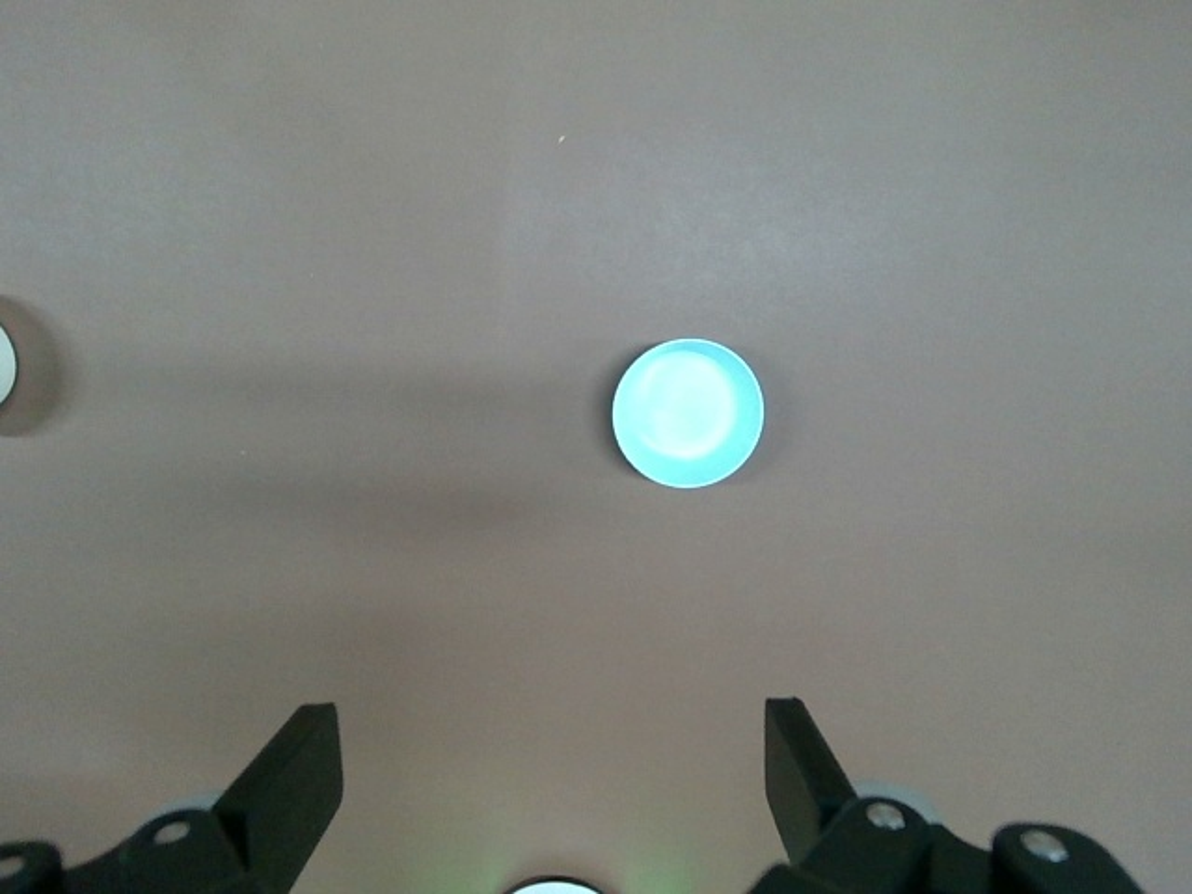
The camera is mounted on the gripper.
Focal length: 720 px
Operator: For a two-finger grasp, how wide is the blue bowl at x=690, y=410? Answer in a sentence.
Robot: I'd put it at 121 millimeters.
